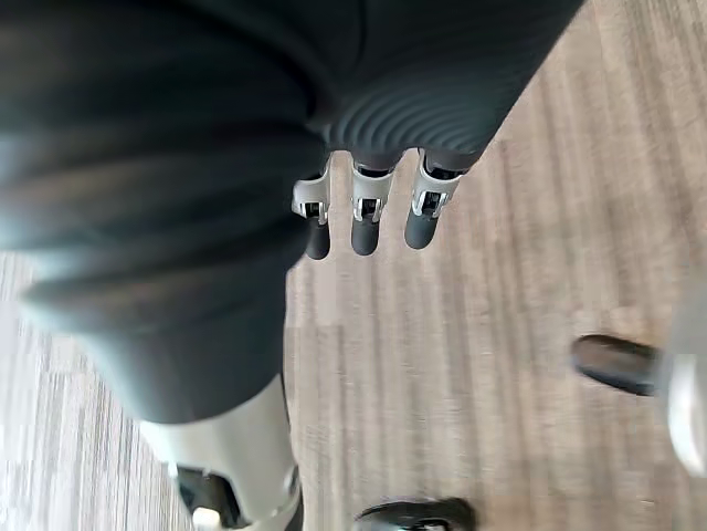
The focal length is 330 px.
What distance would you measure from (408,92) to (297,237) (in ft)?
0.120

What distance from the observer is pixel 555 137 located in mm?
595

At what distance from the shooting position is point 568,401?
538 mm

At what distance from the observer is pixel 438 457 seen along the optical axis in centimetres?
60.2

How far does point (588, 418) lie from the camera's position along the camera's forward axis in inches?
20.72

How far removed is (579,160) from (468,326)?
344 millimetres

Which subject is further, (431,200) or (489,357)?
(489,357)

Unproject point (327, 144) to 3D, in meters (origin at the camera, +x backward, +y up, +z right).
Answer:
(-0.075, 0.031, -0.004)

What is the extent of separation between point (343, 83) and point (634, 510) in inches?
28.24

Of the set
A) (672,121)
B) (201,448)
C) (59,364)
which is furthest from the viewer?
(59,364)

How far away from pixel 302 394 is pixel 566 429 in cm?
48.4

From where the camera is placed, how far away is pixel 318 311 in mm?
727

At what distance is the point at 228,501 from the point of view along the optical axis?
6.4 centimetres

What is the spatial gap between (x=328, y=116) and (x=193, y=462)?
0.070 m

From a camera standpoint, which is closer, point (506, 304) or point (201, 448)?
point (201, 448)

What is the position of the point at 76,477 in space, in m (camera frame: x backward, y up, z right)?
(-1.002, -0.597, -0.817)

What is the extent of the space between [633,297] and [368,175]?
587mm

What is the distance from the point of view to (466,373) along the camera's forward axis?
597mm

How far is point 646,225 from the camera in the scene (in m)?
0.528

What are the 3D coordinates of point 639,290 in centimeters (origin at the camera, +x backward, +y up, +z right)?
(-52.1, -1.5, 46.0)

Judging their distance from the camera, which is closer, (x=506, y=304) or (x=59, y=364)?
(x=506, y=304)

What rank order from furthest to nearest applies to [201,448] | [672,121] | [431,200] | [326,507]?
[326,507] > [672,121] > [431,200] > [201,448]

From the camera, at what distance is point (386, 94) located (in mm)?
67
